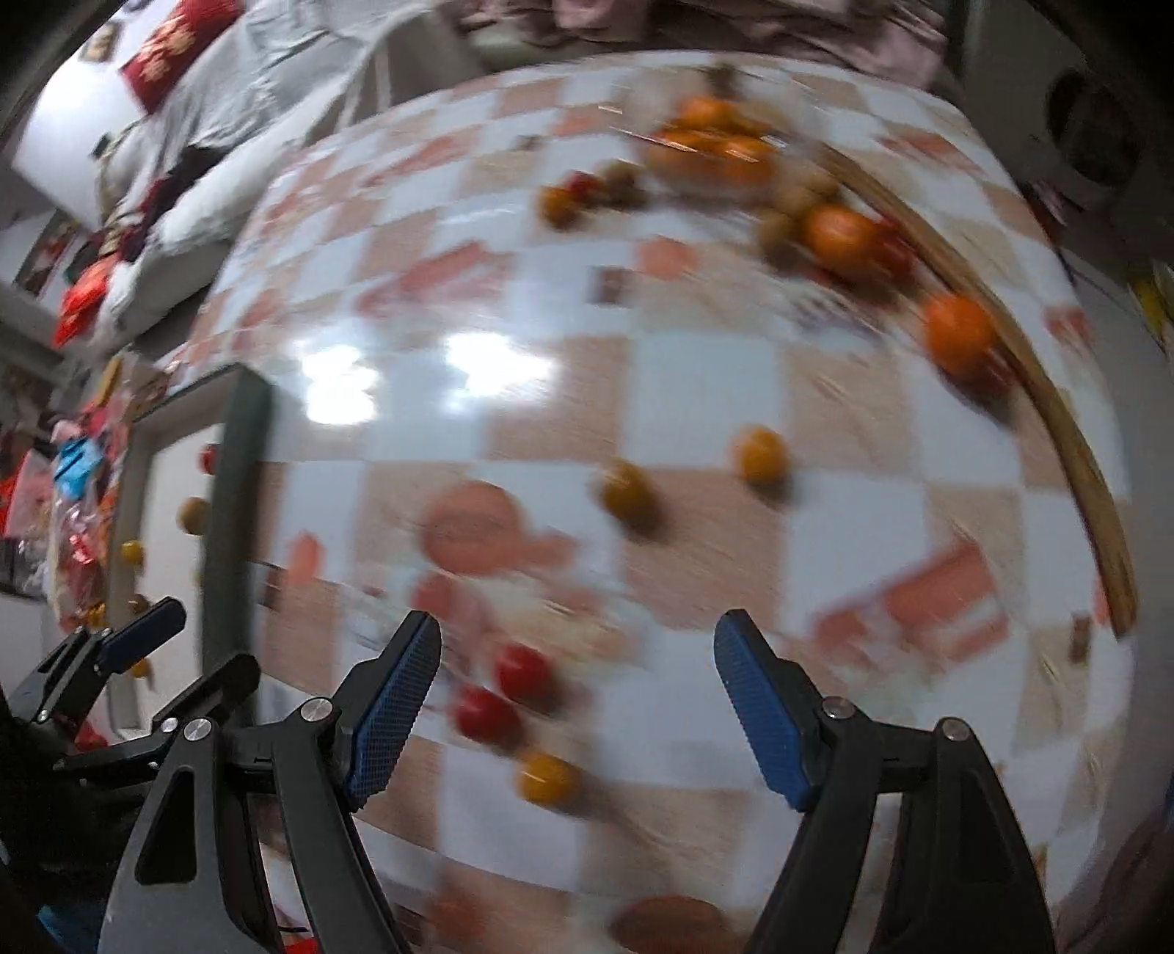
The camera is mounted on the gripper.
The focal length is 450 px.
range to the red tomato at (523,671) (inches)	6.1
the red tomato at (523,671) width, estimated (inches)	0.8
